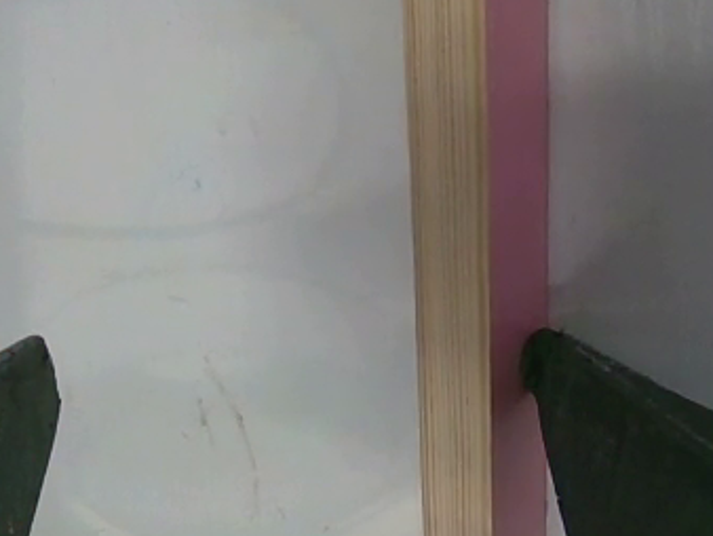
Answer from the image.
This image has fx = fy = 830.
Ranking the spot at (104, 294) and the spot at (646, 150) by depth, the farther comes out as the spot at (104, 294).
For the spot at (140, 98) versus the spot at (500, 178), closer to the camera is the spot at (500, 178).
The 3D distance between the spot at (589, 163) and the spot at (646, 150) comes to 1 cm.
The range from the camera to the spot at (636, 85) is 13 cm.
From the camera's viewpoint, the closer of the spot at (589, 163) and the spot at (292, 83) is the spot at (589, 163).
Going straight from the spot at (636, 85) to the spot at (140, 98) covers 14 cm.
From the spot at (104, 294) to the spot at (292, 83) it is 11 cm.
